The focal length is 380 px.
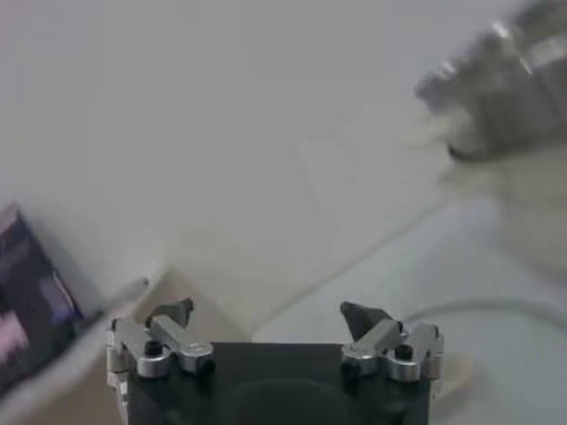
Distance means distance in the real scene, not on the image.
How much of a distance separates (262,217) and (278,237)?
0.151 ft

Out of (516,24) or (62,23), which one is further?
(62,23)

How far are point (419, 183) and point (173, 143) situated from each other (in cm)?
43.3

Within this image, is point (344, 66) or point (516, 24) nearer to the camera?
point (516, 24)

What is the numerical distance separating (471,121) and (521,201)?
8.9 centimetres

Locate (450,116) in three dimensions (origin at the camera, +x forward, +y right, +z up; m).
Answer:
(0.339, 0.144, 0.083)

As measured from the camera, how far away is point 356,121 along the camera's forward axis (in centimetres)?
65.2

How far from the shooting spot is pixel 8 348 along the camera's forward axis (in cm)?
67.2

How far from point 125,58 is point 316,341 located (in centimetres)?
56.1

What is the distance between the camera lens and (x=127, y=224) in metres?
0.688

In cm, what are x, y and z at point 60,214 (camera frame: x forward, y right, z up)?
(68.5, -42.3, -0.3)

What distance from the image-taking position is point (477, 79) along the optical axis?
305 millimetres

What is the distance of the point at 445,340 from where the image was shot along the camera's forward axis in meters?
0.405

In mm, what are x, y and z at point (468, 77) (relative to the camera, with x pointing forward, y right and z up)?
(310, 145, 106)

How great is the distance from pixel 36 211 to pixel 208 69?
1.384 feet

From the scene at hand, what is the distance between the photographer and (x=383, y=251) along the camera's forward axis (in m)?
0.664

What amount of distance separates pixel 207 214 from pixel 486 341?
46.9cm

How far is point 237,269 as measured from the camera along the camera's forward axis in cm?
70.1

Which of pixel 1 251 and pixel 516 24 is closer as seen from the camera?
pixel 516 24

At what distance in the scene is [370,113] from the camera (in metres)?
0.649

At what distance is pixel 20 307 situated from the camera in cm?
66.7
